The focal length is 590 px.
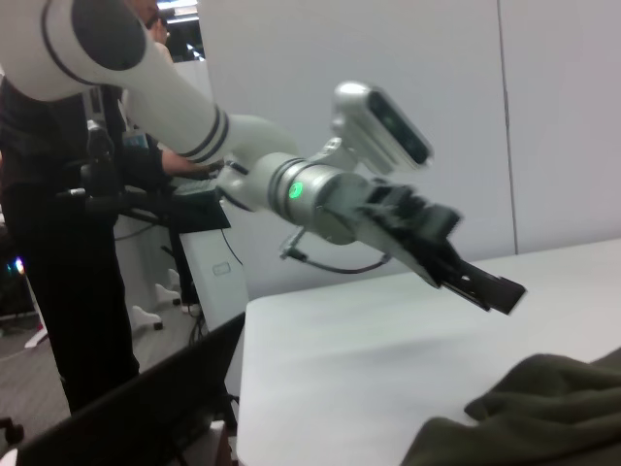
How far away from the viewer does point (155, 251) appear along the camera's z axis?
301.1cm

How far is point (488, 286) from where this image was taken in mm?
474

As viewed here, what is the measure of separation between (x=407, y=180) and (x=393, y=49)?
0.592 feet

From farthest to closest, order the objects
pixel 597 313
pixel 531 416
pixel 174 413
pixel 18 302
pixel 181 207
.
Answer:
pixel 18 302, pixel 181 207, pixel 174 413, pixel 597 313, pixel 531 416

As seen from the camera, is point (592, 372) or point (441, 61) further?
point (441, 61)

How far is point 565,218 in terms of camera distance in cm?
87.8

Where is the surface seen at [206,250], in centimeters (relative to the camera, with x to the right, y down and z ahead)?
(-30.1, 4.2, 161.7)

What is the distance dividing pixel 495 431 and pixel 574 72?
0.62 meters

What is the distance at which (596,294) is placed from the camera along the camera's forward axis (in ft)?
2.12

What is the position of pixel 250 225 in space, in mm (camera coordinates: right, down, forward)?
(-95, -15, 855)

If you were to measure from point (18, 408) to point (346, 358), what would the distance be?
213.0 centimetres

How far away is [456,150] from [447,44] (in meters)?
0.15

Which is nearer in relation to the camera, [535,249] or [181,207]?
[535,249]

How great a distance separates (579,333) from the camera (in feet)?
1.82

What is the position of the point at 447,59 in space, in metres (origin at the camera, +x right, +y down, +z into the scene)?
(0.183, -0.244, 0.819)

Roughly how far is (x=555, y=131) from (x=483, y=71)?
138 mm

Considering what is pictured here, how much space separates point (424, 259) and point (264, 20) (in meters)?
0.46

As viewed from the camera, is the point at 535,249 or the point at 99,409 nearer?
the point at 99,409

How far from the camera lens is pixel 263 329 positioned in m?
0.71

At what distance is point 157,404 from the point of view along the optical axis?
749 mm

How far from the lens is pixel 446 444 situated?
1.264ft

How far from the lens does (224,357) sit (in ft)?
2.86

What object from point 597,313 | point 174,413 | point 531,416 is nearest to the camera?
point 531,416
